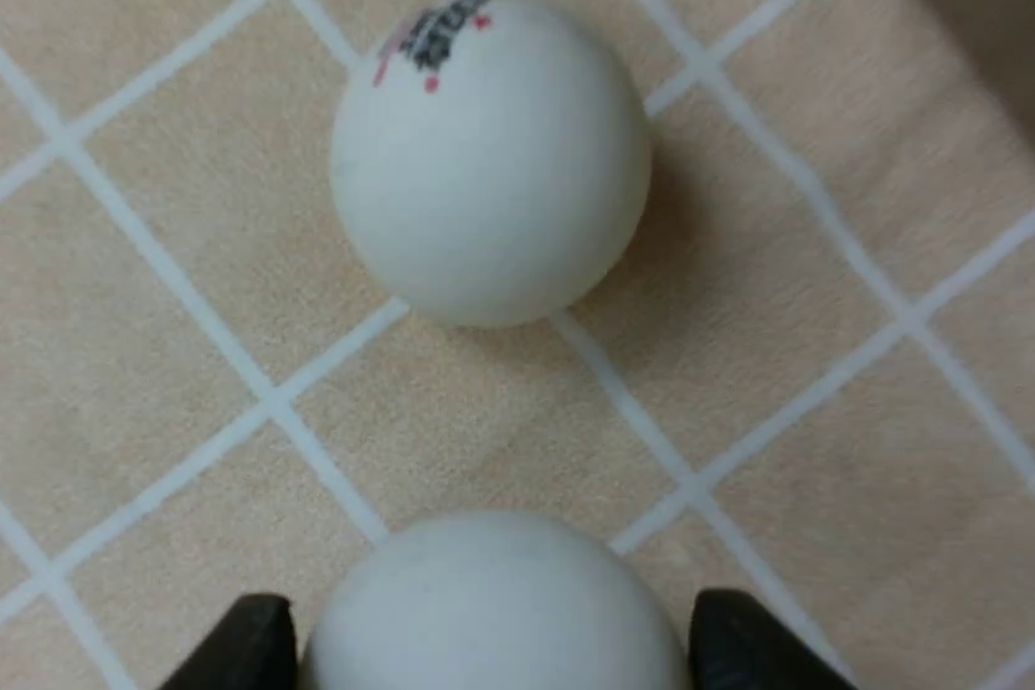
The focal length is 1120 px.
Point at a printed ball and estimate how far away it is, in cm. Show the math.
Location: (492, 158)
Edges: (423, 11), (558, 310)
Size in pixels = sqrt((558 - 423)^2 + (310 - 11)^2) = 328 px
Actual size: about 3.9 cm
Distance = focal length * actual size / size in pixels = 1120 * 3.9 / 328 = 13.3 cm
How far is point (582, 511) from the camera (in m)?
0.161
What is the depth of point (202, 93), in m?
0.166
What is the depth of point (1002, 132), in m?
0.167
